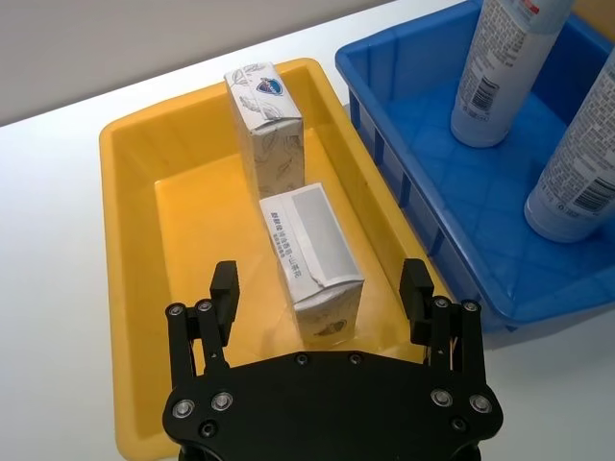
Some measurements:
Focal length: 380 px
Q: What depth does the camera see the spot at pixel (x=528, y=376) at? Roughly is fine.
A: Its depth is about 24 cm.
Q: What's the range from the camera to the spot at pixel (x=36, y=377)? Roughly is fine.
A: Its depth is about 28 cm.
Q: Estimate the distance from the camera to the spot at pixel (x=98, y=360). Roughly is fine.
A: 28 cm or so.
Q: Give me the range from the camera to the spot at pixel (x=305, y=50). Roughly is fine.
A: Somewhere near 42 cm.
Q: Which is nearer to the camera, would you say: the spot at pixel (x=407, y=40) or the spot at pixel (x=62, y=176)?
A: The spot at pixel (x=407, y=40) is closer to the camera.
